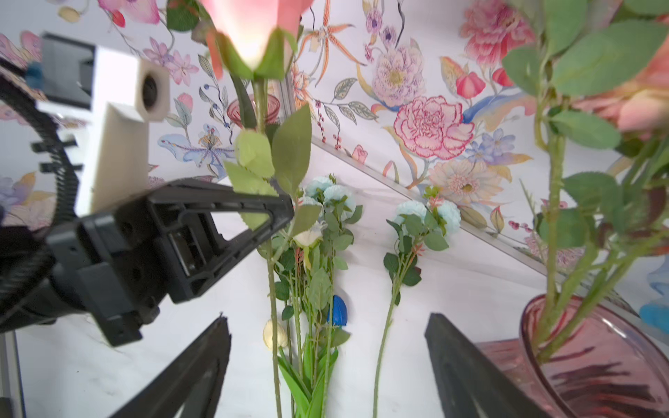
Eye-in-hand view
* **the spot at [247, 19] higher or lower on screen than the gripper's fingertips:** higher
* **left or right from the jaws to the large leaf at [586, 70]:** right
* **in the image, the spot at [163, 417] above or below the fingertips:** below
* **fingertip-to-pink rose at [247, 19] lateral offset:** 1.5 inches left
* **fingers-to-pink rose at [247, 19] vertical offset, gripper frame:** 4.3 inches up
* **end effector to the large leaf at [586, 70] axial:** 3.2 inches
